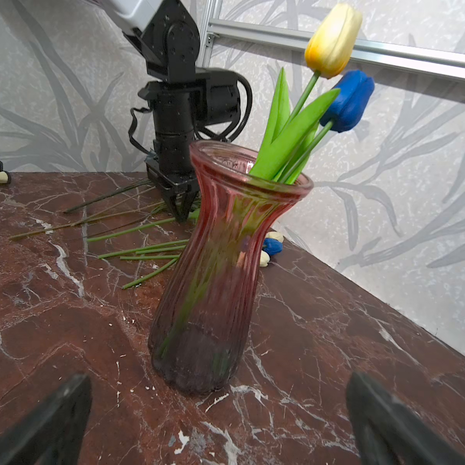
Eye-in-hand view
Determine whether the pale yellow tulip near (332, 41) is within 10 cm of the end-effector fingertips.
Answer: no
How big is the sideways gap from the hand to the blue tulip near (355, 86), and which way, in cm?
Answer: right by 11.1 cm
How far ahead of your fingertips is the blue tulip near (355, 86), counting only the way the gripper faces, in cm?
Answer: 16.7 cm
